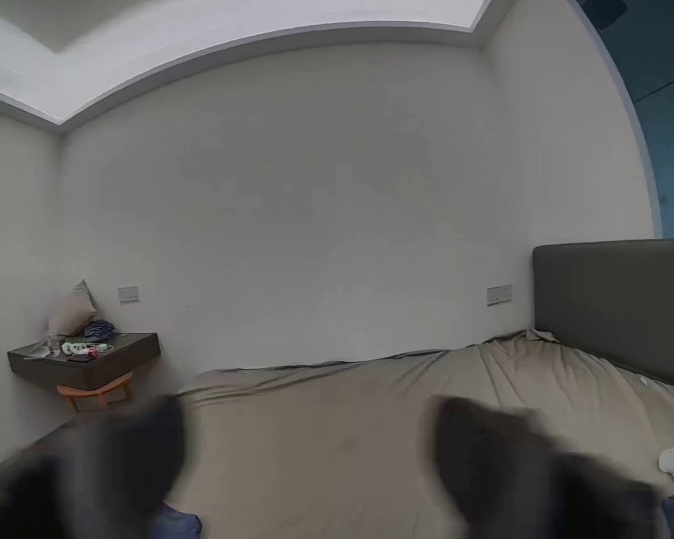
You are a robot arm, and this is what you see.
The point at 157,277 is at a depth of 1.40 meters.
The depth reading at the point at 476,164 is 1.40 meters.
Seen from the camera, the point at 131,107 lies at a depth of 1.35 meters.
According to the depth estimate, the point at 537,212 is 1.35 meters from the camera.
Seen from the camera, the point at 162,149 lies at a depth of 1.37 meters.
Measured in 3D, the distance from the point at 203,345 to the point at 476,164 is 1.85 meters.
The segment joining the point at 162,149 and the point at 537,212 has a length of 2.25 meters.
